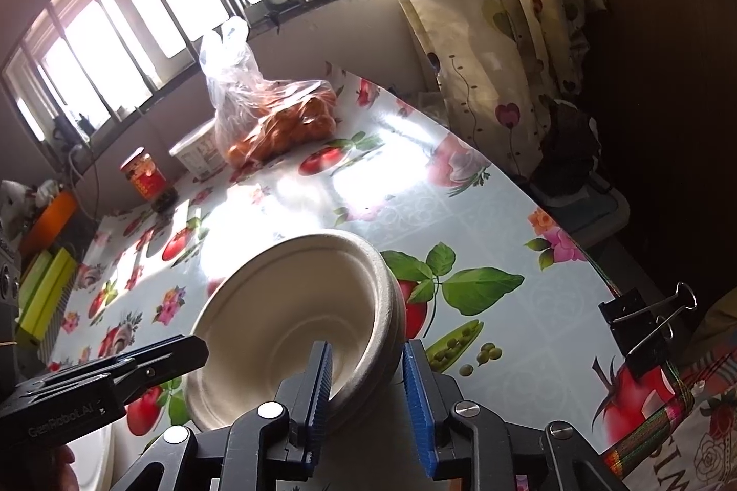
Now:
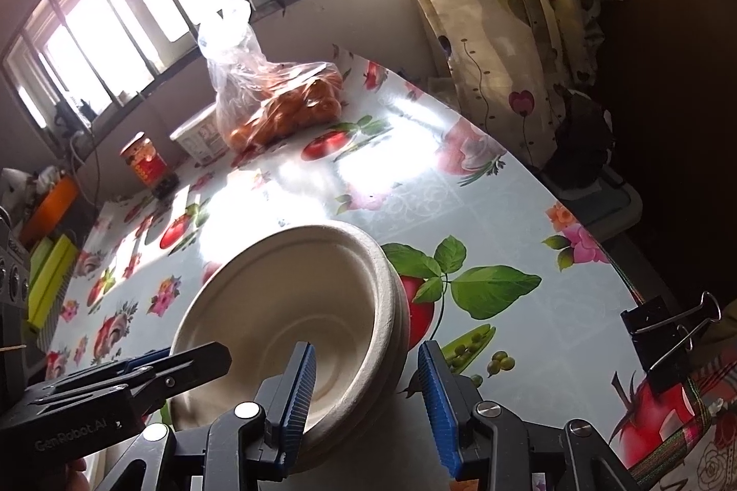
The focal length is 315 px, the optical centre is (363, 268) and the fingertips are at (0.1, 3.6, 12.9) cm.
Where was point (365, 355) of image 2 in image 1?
[365, 350]
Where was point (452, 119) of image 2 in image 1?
[440, 134]
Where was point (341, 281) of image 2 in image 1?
[343, 284]
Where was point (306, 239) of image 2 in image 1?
[310, 247]
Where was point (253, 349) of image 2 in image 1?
[261, 351]
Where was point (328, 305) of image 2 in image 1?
[329, 307]
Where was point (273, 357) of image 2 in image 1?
[279, 358]
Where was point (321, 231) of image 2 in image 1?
[323, 239]
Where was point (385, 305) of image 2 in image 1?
[384, 303]
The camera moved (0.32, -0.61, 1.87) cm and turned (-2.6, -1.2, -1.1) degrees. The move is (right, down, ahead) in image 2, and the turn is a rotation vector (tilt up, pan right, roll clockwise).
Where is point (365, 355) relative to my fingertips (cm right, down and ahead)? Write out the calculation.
Same point in image 1: (365, 350)
Lens distortion: small
Corrected for the turn = (365, 350) rotated by (2.6, 1.2, 1.1) degrees = (370, 335)
Parallax in y = 335 − 355 = -20 px
Pixels from centre = 335 − 268 = 67 px
Depth = (focal length × move down − pixels from centre × move ahead) ÷ parallax = (315 × (-0.61) − 67 × 1.87) ÷ (-20) = (-192.15 − 125.29) ÷ (-20) = -317.44 ÷ (-20) = 15.9 cm
Right of the camera = (x − centre x) × depth ÷ focal length = (365 − 363) × 15.9 ÷ 315 = 0.1 cm
Down from the camera = (y − centre y) × depth ÷ focal length = (355 − 268) × 15.9 ÷ 315 = 4.4 cm
From the fingertips = (right, down, depth) − fingertips = (0.1, 4.4, 15.9) − (0.1, 3.6, 12.9) = (0.0, 0.8, 3.0) cm
Would closing now pinch that exact spot? no
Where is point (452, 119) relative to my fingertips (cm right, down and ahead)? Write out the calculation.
Same point in image 1: (440, 134)
Lens distortion: too large to triangulate
Depth by eye ≈ 26.9 cm
Right of the camera ≈ 8.5 cm
Down from the camera ≈ -14.2 cm
From the fingertips = (right, down, depth) − fingertips = (8.5, -14.2, 26.9) − (0.1, 3.6, 12.9) = (8.4, -17.8, 14.0) cm
Would closing now pinch that exact spot? no
